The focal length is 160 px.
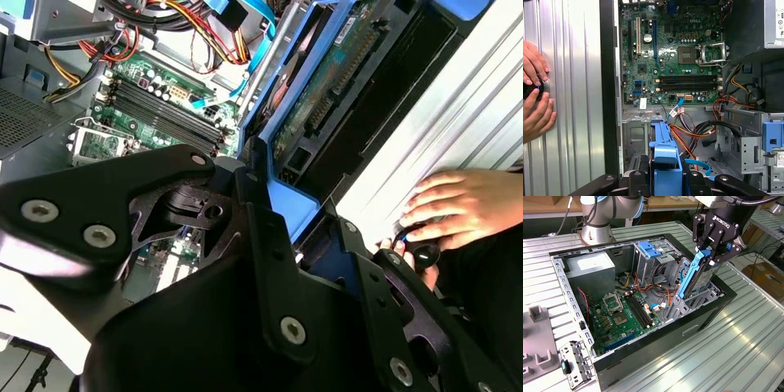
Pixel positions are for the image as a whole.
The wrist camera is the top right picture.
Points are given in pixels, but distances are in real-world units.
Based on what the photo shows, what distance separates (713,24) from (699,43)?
0.186ft

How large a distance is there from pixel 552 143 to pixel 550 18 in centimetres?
32.2

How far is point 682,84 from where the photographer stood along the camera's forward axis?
0.395m

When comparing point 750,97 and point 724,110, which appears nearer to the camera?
point 724,110

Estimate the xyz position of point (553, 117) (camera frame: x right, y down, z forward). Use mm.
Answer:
(-255, 43, 406)

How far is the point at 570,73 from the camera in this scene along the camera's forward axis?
0.411 m

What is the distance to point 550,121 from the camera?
40.1 cm

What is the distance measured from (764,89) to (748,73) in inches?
2.23

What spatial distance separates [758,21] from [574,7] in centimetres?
41.3

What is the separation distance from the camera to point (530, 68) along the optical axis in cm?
36.3

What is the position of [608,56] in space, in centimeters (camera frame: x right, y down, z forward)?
(-6.7, -6.5, 24.0)

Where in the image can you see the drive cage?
(743, 139)

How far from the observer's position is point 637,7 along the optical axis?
0.390 meters

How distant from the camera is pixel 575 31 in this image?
0.406 metres

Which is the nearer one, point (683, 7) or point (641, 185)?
point (641, 185)

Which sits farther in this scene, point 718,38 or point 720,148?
point 718,38

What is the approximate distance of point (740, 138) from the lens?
26.1cm

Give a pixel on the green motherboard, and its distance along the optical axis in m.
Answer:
(674, 53), 0.397 m

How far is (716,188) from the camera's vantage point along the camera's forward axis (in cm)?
10.6
